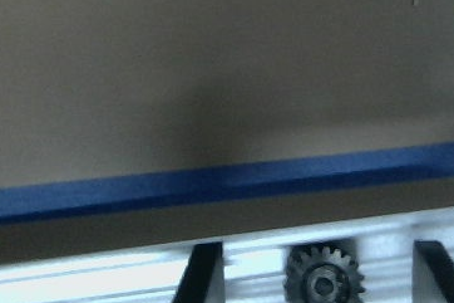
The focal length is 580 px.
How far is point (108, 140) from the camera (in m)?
0.16
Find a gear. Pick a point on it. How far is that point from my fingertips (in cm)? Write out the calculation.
Where the fingertips would meet: at (317, 276), depth ~ 16.0 cm
Gear: at (324, 278), depth ~ 15.4 cm
Forward = object depth - fingertip depth = 15.4 - 16.0 = -0.6 cm
Right of the fingertips ~ 0.1 cm
Down from the fingertips ~ -0.2 cm
Total distance = sqrt(forward**2 + right**2 + down**2) = sqrt((-0.6)**2 + 0.1**2 + (-0.2)**2) = 0.6 cm
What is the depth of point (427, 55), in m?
0.17
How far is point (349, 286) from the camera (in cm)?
15.3
